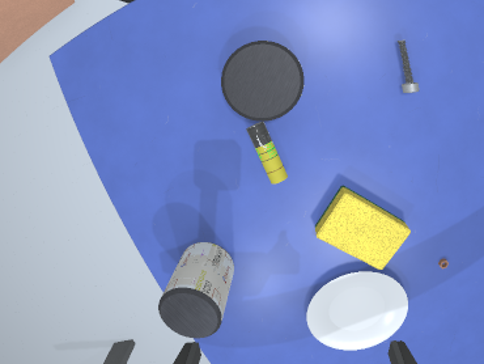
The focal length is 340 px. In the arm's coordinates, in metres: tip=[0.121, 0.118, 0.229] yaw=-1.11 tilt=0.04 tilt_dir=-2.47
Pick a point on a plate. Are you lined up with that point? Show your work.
Plate: at (357, 311)
Going straight down, the gripper lands at: (291, 151)
Error right in the picture ≈ 0.095 m
Error up in the picture ≈ -0.235 m
Picture right, in the arm's axes = (cos(yaw), sin(yaw)) = (cos(-1.11), sin(-1.11)) = (0.445, -0.896)
Picture up, in the arm's axes = (-sin(yaw), cos(yaw)) = (0.896, 0.445)
Move = error right × picture right + error up × picture up = 0.095 × (0.445, -0.896) + (-0.235) × (0.896, 0.445) = (-0.168, -0.190) m
Target = tip + move = (0.121, 0.118) + (-0.168, -0.190) = (-0.047, -0.072) m
Length of the move = √((-0.168)² + (-0.190)²) = 0.254 m
Lined up (within 0.02 m)? 0.254 ≥ 0.02, so no
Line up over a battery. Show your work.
Battery: at (267, 152)
Going straight down, the gripper lands at: (291, 151)
Error right in the picture ≈ -0.026 m
Error up in the picture ≈ 0.004 m
Picture right, in the arm's axes = (cos(yaw), sin(yaw)) = (cos(-1.11), sin(-1.11)) = (0.445, -0.896)
Picture up, in the arm's axes = (-sin(yaw), cos(yaw)) = (0.896, 0.445)
Move = error right × picture right + error up × picture up = -0.026 × (0.445, -0.896) + 0.004 × (0.896, 0.445) = (-0.008, 0.025) m
Target = tip + move = (0.121, 0.118) + (-0.008, 0.025) = (0.113, 0.143) m
Length of the move = √((-0.008)² + 0.025²) = 0.026 m
Lined up already (within 0.02 m)? 0.026 ≥ 0.02, so no
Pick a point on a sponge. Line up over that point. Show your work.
Sponge: at (361, 228)
Going straight down, the gripper lands at: (291, 151)
Error right in the picture ≈ 0.082 m
Error up in the picture ≈ -0.087 m
Picture right, in the arm's axes = (cos(yaw), sin(yaw)) = (cos(-1.11), sin(-1.11)) = (0.445, -0.896)
Picture up, in the arm's axes = (-sin(yaw), cos(yaw)) = (0.896, 0.445)
Move = error right × picture right + error up × picture up = 0.082 × (0.445, -0.896) + (-0.087) × (0.896, 0.445) = (-0.041, -0.112) m
Target = tip + move = (0.121, 0.118) + (-0.041, -0.112) = (0.080, 0.006) m
Length of the move = √((-0.041)² + (-0.112)²) = 0.119 m
Lined up already (within 0.02 m)? 0.119 ≥ 0.02, so no
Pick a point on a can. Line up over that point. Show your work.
Can: at (262, 80)
Going straight down, the gripper lands at: (291, 151)
Error right in the picture ≈ -0.028 m
Error up in the picture ≈ 0.083 m
Picture right, in the arm's axes = (cos(yaw), sin(yaw)) = (cos(-1.11), sin(-1.11)) = (0.445, -0.896)
Picture up, in the arm's axes = (-sin(yaw), cos(yaw)) = (0.896, 0.445)
Move = error right × picture right + error up × picture up = -0.028 × (0.445, -0.896) + 0.083 × (0.896, 0.445) = (0.062, 0.062) m
Target = tip + move = (0.121, 0.118) + (0.062, 0.062) = (0.183, 0.180) m
Length of the move = √(0.062² + 0.062²) = 0.088 m
Lined up already (within 0.02 m)? 0.088 ≥ 0.02, so no
